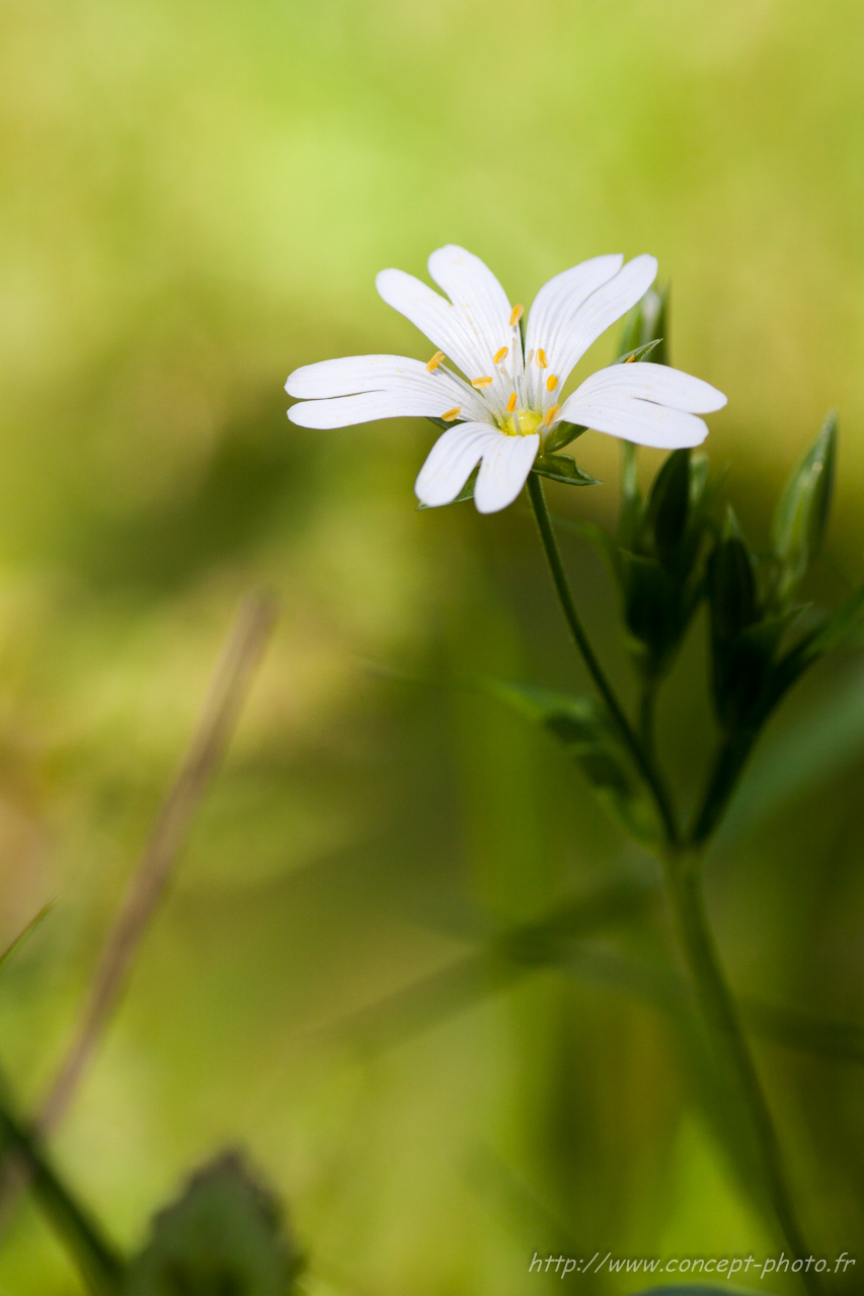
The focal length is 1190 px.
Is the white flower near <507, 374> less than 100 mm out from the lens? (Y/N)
Y
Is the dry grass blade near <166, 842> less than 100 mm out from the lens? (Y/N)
Y
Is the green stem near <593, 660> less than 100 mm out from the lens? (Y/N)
Y
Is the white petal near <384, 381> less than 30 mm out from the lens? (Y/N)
N
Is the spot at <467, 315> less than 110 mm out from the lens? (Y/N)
Y
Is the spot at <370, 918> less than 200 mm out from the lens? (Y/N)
Y
